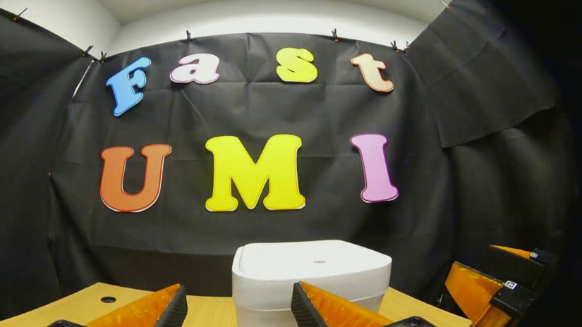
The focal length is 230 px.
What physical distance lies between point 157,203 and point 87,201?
11.59 inches

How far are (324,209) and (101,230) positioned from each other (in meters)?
0.787

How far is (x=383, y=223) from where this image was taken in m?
0.759

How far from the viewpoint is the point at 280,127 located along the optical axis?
2.679 feet

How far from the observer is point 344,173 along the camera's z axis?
2.567ft

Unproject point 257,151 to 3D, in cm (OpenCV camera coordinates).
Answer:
(-11.2, -4.9, 76.7)

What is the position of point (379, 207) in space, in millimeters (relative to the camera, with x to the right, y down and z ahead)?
(330, 168, 766)

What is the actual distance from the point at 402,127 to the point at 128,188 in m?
1.093

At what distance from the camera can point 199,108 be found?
0.790 metres

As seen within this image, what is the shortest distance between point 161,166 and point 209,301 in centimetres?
54.0

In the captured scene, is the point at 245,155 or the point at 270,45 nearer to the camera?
the point at 245,155

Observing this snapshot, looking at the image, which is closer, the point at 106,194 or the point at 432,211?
the point at 106,194

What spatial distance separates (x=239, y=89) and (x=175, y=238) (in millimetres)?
674

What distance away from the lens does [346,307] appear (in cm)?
10.1

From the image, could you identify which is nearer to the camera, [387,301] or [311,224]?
[387,301]

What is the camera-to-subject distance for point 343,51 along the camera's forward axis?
99.5cm

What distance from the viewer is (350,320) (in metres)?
0.086

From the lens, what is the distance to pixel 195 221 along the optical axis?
2.098 feet

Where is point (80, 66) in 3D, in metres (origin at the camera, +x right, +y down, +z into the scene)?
(-0.980, -0.631, 0.653)

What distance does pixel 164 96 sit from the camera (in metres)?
0.779

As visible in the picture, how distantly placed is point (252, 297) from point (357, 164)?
0.690 metres
